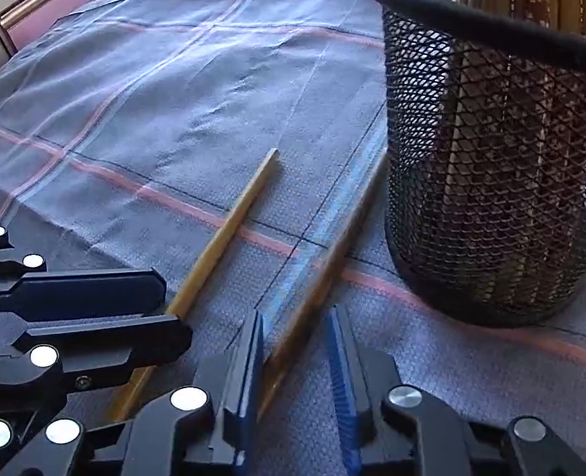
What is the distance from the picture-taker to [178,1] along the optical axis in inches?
13.04

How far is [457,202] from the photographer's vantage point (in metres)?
0.095

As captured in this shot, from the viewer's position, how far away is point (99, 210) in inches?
7.20

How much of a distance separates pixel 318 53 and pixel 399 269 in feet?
0.501

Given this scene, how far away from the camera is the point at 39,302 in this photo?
117 mm

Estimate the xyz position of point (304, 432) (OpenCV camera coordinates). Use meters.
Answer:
(0.003, 0.057, 0.111)

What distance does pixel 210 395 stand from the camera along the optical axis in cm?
7.9

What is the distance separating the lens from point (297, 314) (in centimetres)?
13.3

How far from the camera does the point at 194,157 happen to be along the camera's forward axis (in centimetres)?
19.2

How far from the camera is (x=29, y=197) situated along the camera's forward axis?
0.656 feet

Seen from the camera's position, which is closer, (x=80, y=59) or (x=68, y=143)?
(x=68, y=143)

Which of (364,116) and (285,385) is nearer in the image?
(285,385)

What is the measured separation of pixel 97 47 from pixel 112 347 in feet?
1.004

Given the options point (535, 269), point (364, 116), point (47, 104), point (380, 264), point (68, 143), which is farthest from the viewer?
point (47, 104)

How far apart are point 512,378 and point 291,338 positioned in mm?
71

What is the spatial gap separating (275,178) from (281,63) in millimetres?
95

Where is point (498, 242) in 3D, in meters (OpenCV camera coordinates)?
(0.052, 0.001, 0.095)
